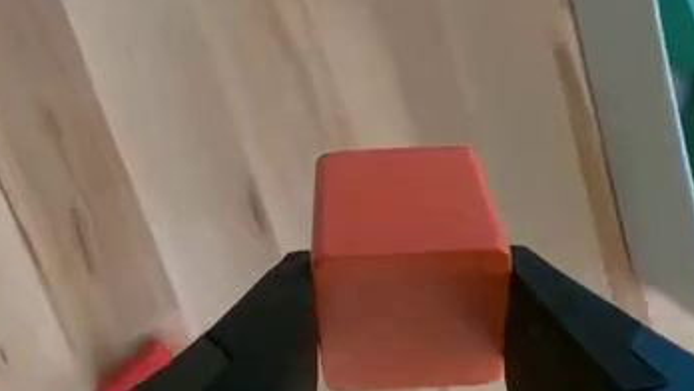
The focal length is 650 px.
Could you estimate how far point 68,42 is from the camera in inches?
8.94

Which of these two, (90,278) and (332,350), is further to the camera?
(90,278)

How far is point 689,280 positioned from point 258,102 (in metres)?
0.18

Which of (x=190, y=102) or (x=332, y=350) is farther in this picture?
(x=190, y=102)

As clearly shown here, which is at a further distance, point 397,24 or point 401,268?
point 397,24

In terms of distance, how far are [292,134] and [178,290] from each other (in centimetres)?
7.5

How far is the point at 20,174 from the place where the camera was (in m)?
0.23

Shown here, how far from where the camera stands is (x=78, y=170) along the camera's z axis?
0.23 metres

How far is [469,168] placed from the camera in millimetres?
112

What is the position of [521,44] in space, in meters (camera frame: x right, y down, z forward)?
(0.073, -0.063, 0.268)

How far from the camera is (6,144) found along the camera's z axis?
0.748 ft

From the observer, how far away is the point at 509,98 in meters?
0.27

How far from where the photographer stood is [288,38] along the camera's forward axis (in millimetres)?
245

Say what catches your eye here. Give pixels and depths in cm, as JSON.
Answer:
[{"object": "cube", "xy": [411, 266], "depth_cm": 9.4}]

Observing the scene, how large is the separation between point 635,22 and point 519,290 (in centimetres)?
18.8

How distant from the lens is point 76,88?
230 millimetres

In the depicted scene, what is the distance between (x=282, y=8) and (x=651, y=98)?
0.466 feet

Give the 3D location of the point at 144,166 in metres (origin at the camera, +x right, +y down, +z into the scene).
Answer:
(-0.076, -0.011, 0.240)
